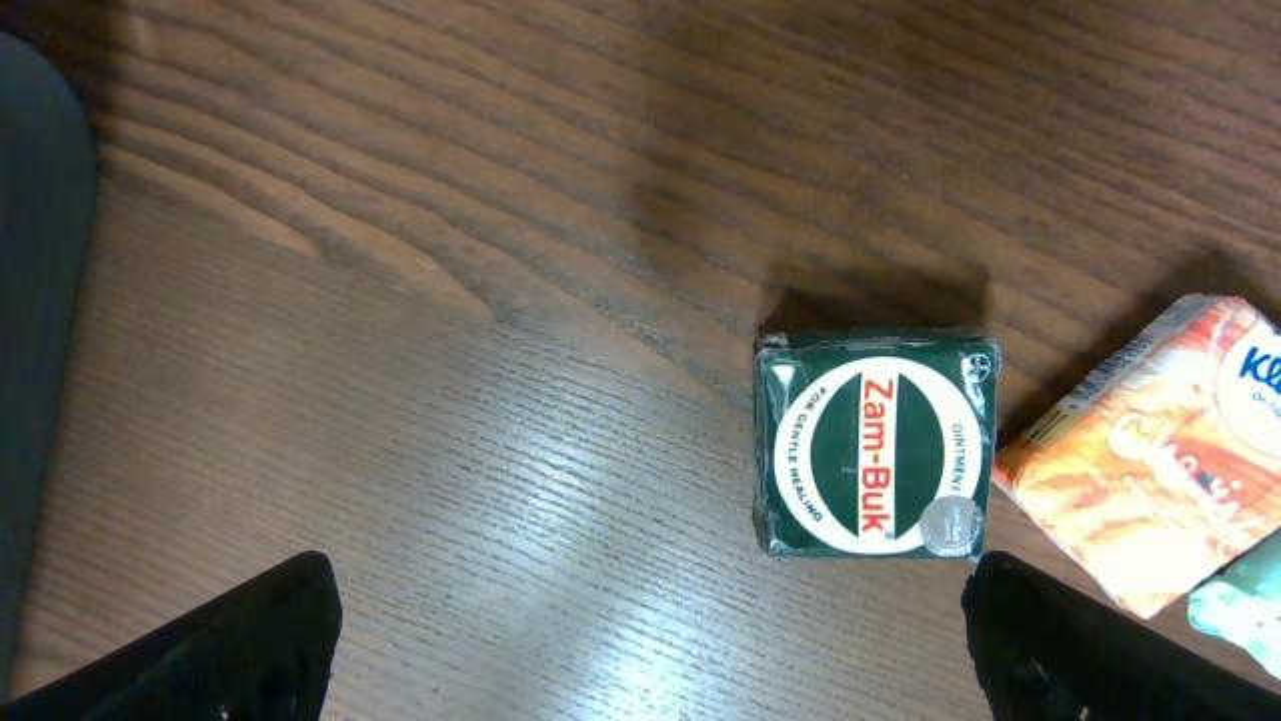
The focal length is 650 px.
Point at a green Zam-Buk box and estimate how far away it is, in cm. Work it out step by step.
Position in the image: (873, 397)
Endpoints: (757, 444), (991, 444)
Apparent span = 991 - 757 = 234 px
Real span ≈ 6.1 cm
Depth = focal length * real span / apparent span = 650 * 6.1 / 234 = 16.9 cm
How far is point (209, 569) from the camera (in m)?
0.236
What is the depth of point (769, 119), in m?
0.185
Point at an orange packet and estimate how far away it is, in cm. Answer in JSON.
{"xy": [1141, 473], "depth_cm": 16.6}
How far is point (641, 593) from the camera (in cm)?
21.8
